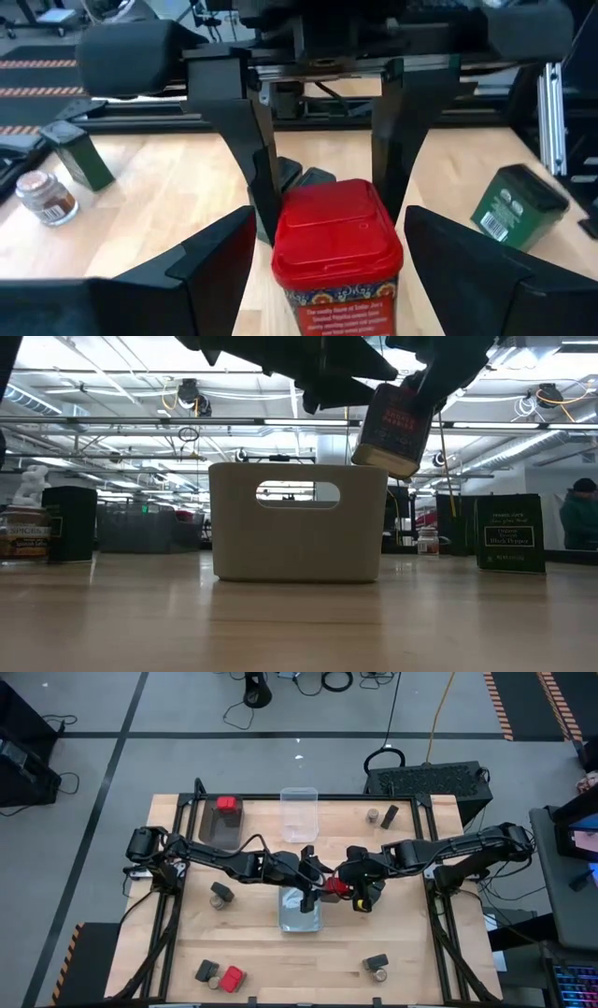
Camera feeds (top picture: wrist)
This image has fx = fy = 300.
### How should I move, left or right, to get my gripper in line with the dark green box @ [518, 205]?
It's right for the dark green box @ [518, 205].

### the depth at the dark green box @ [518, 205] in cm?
28.2 cm or so.

